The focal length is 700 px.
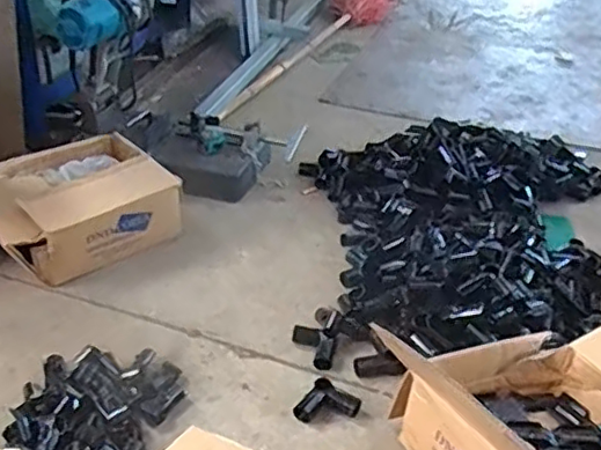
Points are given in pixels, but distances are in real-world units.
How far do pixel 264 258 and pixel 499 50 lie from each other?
168.6 centimetres

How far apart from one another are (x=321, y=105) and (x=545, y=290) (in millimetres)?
1108

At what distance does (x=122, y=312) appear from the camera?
1.262m

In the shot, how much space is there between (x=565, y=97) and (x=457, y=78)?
13.72 inches

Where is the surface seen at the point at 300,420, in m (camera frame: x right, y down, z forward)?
(-0.001, 0.311, 1.092)

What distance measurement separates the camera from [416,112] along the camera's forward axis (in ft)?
7.317

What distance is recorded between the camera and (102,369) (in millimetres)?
1118

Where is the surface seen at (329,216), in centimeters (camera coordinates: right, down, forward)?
(6.3, -1.6, 163.2)

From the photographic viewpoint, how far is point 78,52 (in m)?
1.711

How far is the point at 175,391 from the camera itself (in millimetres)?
1119

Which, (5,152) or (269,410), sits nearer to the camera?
(269,410)

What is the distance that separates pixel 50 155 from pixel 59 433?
741 millimetres

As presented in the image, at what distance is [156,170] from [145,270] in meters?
0.213

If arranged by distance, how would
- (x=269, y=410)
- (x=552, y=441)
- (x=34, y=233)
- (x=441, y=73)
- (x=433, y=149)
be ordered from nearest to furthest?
(x=552, y=441) → (x=269, y=410) → (x=34, y=233) → (x=433, y=149) → (x=441, y=73)

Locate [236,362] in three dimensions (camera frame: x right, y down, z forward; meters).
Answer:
(-0.113, 0.243, 1.209)

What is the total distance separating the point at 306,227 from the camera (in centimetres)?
159.2

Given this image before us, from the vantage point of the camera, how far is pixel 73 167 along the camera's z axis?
4.803 feet

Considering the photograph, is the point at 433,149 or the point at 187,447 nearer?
the point at 187,447

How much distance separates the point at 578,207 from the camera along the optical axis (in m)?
1.789

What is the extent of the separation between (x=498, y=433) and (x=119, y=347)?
63.8 centimetres

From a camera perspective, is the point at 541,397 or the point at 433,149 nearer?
the point at 541,397

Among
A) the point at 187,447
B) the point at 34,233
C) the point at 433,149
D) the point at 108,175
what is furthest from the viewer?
the point at 433,149

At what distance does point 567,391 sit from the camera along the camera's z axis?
1.130 meters
